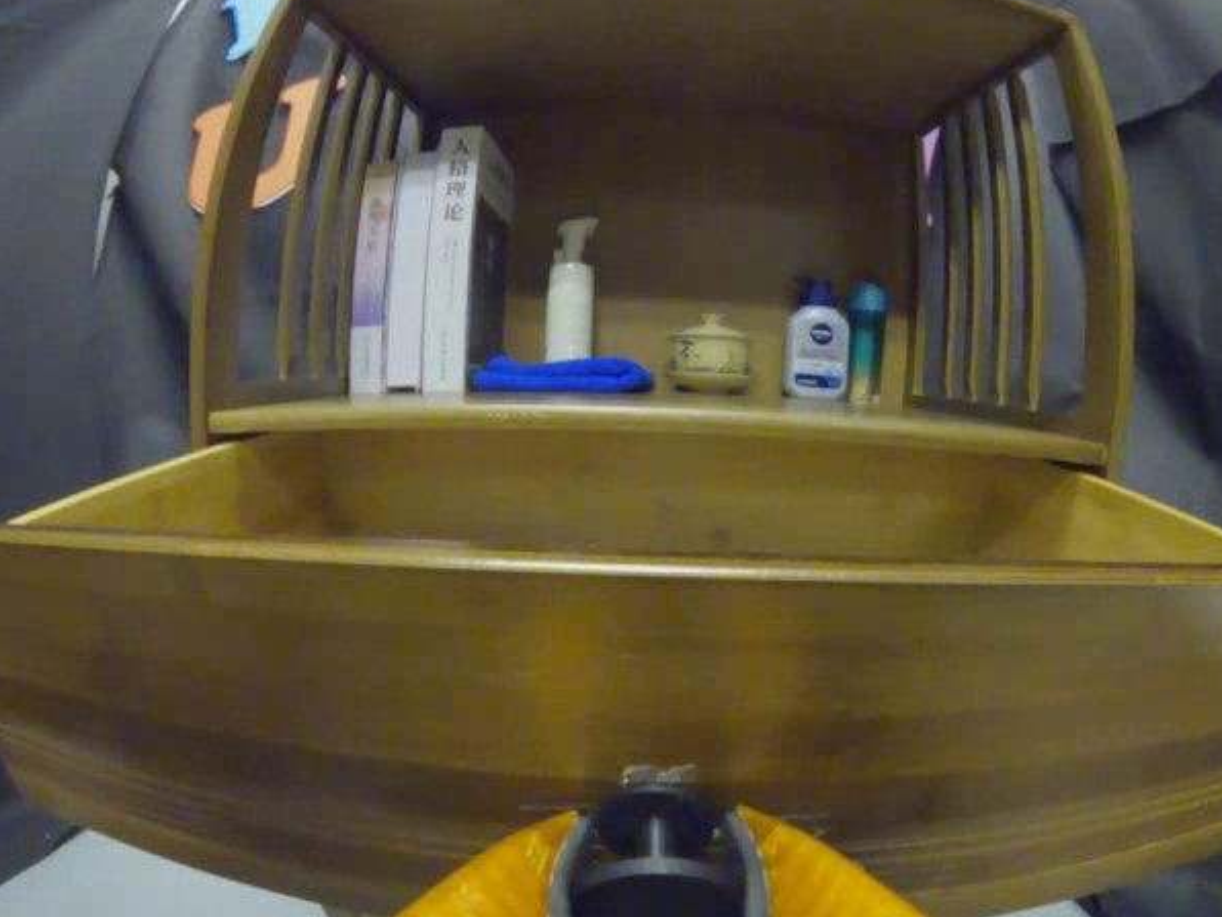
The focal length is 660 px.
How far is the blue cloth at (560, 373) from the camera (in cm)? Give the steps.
True span: about 14.6 cm
Opposite edges: (474, 373), (653, 375)
Apparent span = sqrt((653 - 474)^2 + (375 - 373)^2) = 179 px
Depth = focal length * true span / apparent span = 660 * 14.6 / 179 = 53.8 cm
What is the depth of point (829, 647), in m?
0.14
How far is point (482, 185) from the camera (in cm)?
46.6
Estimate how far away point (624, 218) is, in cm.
59.5
